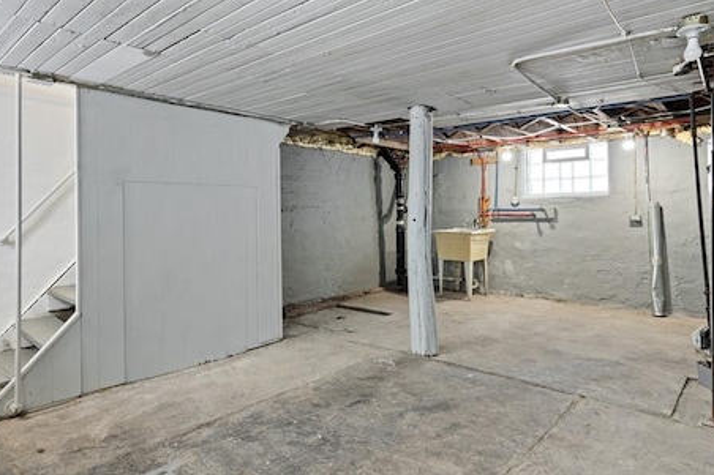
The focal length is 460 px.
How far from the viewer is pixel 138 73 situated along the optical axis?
297cm

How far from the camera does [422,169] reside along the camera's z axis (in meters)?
4.11

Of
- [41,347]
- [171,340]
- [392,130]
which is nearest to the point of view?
[41,347]

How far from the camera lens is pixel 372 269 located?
718cm

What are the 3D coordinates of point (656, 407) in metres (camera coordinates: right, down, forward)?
(1.86, 1.06, 2.94)

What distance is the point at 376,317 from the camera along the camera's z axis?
5522mm

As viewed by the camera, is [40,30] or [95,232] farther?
[95,232]

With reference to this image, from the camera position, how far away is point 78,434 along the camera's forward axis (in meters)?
2.59

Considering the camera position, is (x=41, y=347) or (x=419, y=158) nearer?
(x=41, y=347)

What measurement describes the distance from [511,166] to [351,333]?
3629mm

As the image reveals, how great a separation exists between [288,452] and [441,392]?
4.10 feet

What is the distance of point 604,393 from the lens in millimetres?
3175

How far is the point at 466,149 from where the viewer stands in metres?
6.92

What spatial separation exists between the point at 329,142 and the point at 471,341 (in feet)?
11.0

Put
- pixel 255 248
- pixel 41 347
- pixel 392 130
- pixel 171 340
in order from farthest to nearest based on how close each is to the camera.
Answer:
pixel 392 130, pixel 255 248, pixel 171 340, pixel 41 347

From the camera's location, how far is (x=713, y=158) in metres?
2.67

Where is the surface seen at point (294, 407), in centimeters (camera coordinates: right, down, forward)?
(-40, 109, 297)

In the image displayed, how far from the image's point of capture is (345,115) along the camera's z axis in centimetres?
451

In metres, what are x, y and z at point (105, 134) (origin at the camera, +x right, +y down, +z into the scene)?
(-1.85, -0.76, 3.26)

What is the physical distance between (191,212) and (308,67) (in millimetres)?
1621

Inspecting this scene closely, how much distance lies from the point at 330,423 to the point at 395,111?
2832mm

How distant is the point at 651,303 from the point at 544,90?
11.5 ft

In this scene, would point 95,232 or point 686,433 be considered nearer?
point 686,433
